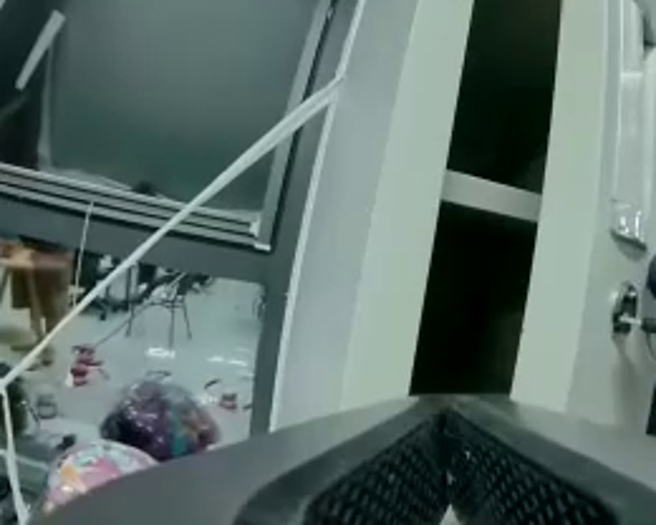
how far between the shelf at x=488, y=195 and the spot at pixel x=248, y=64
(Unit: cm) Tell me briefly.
Roughly 87.6 cm in a straight line.
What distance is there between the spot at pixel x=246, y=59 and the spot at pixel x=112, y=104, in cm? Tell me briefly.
Around 36.4 cm.
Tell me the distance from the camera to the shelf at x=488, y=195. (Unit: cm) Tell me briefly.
22.4 cm.
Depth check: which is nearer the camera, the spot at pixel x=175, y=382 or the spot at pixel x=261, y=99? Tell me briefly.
Should be the spot at pixel x=261, y=99.
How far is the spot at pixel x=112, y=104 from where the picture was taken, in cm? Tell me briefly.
I'd estimate 92.5 cm.
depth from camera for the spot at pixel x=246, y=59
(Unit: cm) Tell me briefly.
I'd estimate 90.5 cm.
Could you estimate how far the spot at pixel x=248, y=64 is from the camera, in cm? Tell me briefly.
Approximately 90.8 cm.
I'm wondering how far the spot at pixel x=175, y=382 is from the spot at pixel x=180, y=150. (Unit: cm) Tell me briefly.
I get 66.8 cm.
